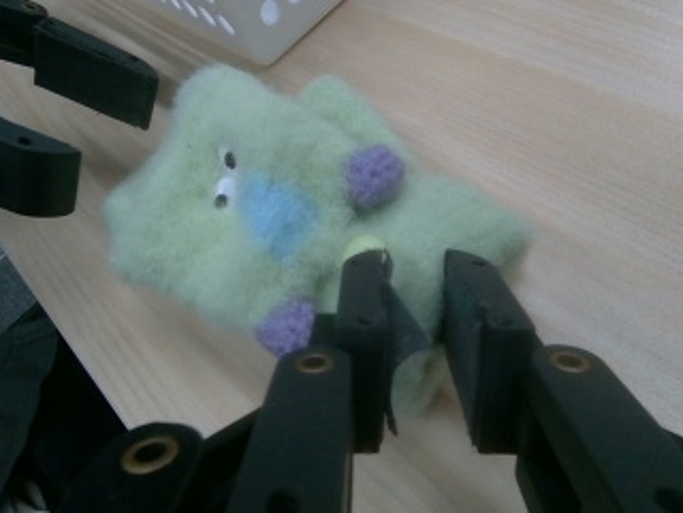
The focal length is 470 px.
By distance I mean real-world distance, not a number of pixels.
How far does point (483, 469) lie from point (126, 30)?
0.941 feet

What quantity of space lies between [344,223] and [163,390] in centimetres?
9.9

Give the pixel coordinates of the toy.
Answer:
[263, 214]

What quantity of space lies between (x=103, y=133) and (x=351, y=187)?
18.5cm

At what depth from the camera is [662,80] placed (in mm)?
152

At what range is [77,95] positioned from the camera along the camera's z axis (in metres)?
0.18

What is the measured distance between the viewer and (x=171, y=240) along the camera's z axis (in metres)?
0.12

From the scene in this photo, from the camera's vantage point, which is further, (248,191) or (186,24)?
(186,24)

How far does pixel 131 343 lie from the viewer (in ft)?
0.56

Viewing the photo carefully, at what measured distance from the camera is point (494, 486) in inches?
4.52

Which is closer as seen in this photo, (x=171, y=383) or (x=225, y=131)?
(x=225, y=131)

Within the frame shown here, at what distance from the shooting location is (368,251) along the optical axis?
0.10 meters

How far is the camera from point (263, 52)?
208mm

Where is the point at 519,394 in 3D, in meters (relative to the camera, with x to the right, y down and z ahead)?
(0.028, 0.022, 0.071)

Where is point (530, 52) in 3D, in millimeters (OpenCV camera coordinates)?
(73, -79, 175)

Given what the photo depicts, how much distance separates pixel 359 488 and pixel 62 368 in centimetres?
20.7

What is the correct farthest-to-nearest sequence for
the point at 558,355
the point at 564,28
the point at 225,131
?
the point at 564,28 > the point at 225,131 > the point at 558,355

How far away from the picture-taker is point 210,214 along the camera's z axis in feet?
0.36
